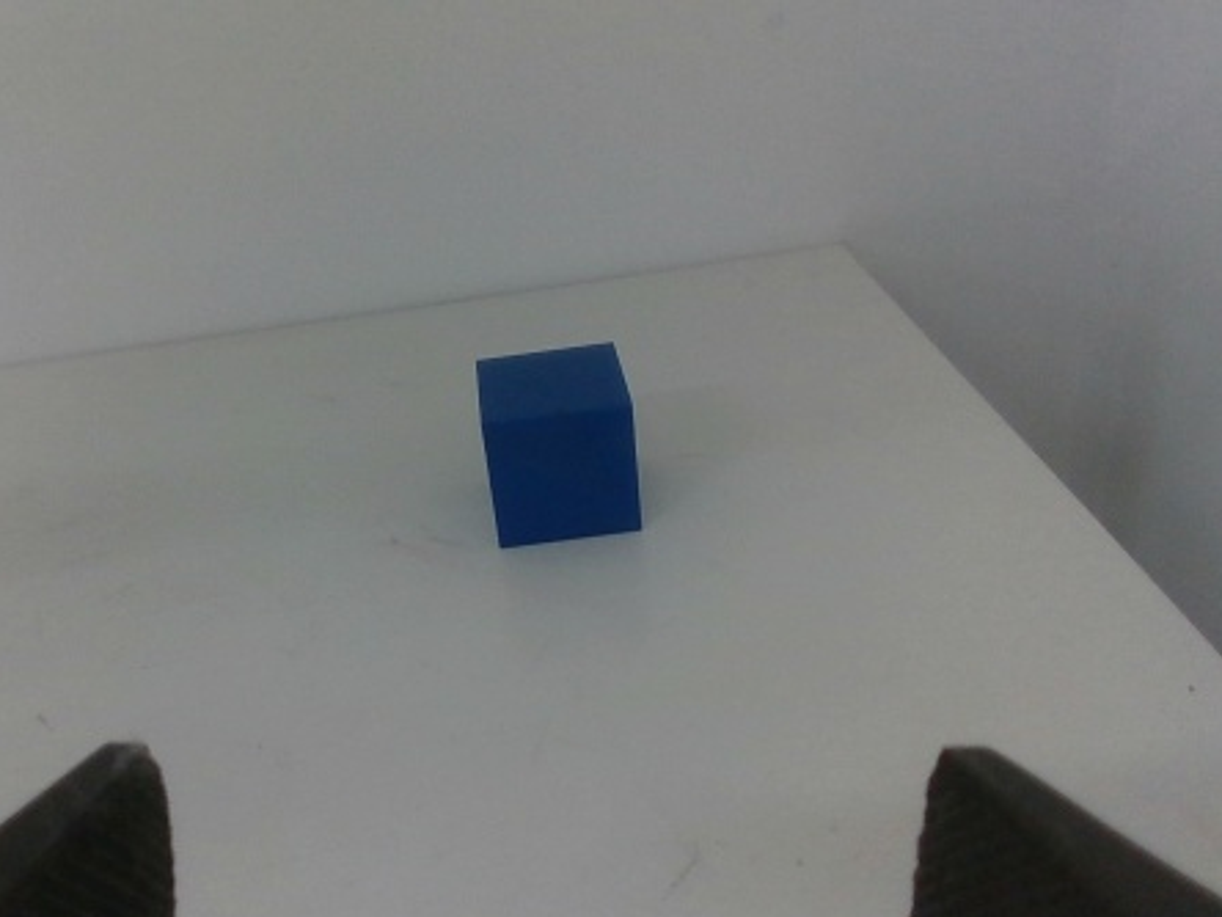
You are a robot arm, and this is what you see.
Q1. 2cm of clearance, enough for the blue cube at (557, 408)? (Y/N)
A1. N

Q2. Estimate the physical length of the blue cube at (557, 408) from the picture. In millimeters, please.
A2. 69mm

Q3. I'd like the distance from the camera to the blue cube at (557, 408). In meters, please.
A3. 0.410m

